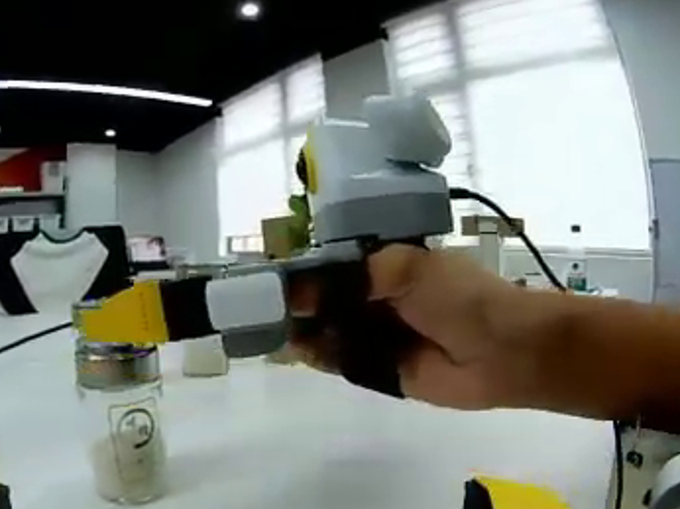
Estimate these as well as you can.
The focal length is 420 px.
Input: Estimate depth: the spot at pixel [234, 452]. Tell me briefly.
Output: Estimated at 9.4 inches.
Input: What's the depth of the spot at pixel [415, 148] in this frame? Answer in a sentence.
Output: That's 7.2 inches.
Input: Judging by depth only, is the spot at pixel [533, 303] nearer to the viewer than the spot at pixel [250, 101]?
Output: yep
